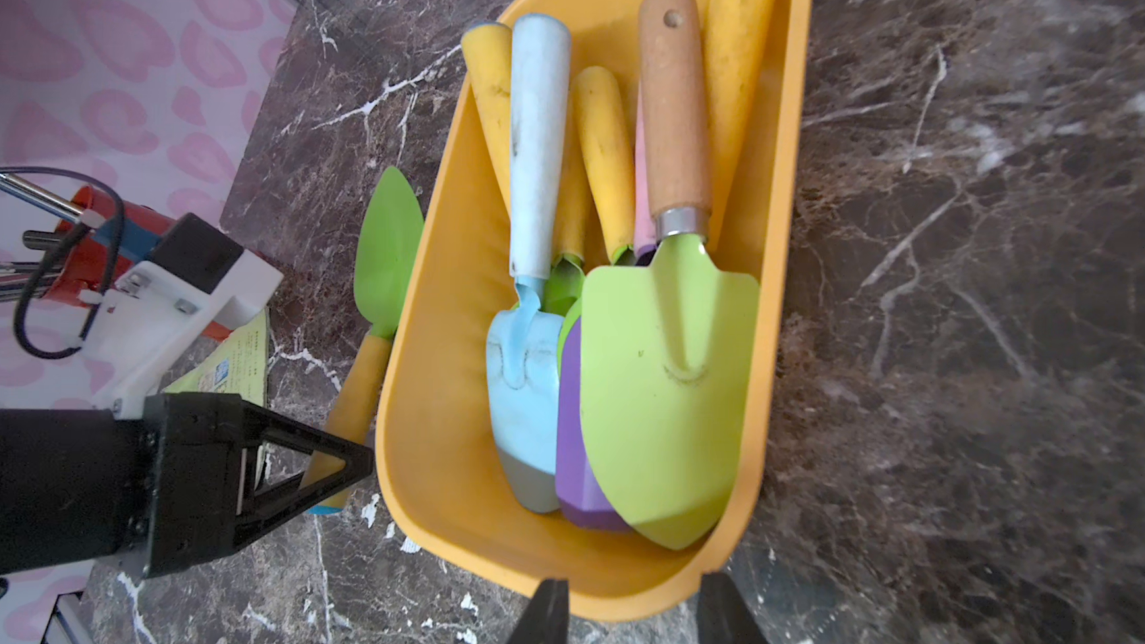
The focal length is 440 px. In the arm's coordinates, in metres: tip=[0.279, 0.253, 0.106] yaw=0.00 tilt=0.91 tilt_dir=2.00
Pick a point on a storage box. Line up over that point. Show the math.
Storage box: pixel (436, 435)
Where the gripper would land: (677, 588)
Gap right in the image ~ -0.126 m
Gap up in the image ~ 0.050 m
Image right, in the arm's axes = (cos(yaw), sin(yaw)) = (cos(0.00), sin(0.00)) = (1.000, 0.000)
Image up, in the arm's axes = (-sin(yaw), cos(yaw)) = (0.000, 1.000)
Move = gap right * image right + gap up * image up = -0.126 * (1.000, 0.000) + 0.050 * (0.000, 1.000) = (-0.126, 0.050) m
Target = tip + move = (0.279, 0.253) + (-0.126, 0.050) = (0.153, 0.303) m
Length of the move = sqrt((-0.126)**2 + 0.050**2) = 0.136 m
Already lined up (within 0.02 m)? 0.136 >= 0.02, so no
